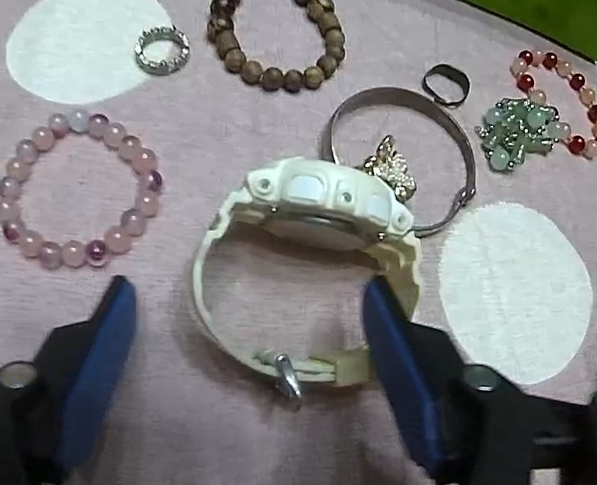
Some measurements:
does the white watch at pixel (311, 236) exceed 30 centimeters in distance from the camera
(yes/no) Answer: No.
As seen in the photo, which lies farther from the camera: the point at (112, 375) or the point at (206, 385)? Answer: The point at (206, 385).
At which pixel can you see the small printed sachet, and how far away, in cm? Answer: Can't see any small printed sachet.
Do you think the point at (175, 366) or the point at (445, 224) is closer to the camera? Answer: The point at (175, 366).
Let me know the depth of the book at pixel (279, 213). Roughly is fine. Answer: No book visible.
